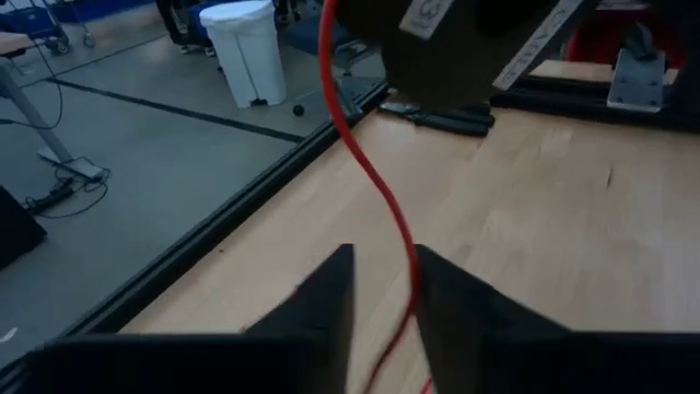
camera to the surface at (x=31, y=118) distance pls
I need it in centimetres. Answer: That's 194 cm.
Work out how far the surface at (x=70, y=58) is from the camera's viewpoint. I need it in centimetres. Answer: Roughly 385 cm.
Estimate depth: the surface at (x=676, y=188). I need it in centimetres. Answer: Around 32 cm.
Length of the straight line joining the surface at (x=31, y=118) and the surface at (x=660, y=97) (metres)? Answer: Roughly 2.65 m in a straight line.
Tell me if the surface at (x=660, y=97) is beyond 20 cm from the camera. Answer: yes
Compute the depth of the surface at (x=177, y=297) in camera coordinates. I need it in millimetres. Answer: The depth is 299 mm.
